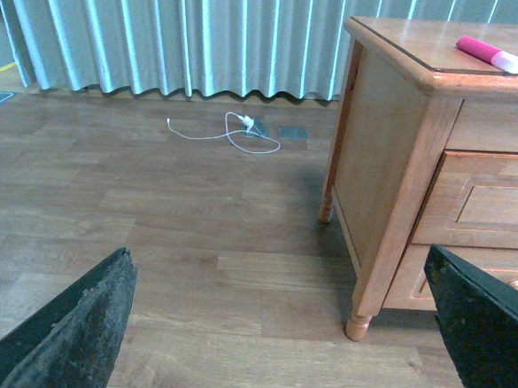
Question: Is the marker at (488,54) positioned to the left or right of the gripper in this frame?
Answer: right

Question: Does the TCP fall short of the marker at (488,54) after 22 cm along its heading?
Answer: Yes.

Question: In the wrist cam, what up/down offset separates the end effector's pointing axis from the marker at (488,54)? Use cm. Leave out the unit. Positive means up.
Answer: 0.2

